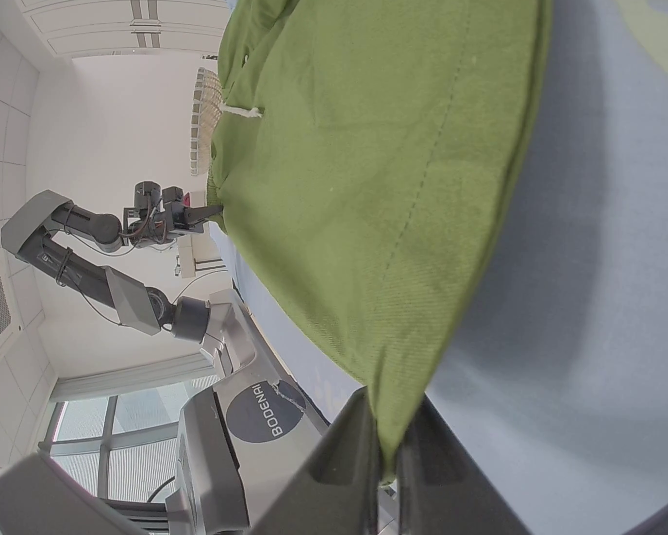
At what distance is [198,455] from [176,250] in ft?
11.156

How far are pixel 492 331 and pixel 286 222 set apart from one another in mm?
149

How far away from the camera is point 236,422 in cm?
21.1

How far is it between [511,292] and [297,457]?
20.0 cm

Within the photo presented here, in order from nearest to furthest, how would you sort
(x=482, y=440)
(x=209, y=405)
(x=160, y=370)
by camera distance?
1. (x=482, y=440)
2. (x=209, y=405)
3. (x=160, y=370)

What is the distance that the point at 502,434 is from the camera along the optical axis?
0.063m

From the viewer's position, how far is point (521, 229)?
0.054 m

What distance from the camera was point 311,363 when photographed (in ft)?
0.652

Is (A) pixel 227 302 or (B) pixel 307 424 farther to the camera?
(A) pixel 227 302

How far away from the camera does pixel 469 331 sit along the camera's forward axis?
0.073 m

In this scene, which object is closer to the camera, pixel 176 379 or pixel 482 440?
pixel 482 440

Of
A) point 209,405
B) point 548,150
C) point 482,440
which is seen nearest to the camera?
point 548,150

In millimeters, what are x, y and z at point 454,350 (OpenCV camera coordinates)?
(41, 30, 79)

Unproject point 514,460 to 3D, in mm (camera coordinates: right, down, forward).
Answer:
(58, 68, 59)

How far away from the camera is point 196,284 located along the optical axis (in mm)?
3408

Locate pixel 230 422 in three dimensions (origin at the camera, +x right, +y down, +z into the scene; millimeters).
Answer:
(-102, 144, 212)

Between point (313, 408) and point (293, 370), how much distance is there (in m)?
0.043

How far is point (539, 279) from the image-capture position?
0.169 ft

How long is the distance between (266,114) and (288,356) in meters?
0.230

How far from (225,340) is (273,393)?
0.220 meters

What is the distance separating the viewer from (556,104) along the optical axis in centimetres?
3.9

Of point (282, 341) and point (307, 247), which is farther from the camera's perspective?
point (282, 341)

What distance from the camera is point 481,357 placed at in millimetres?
69
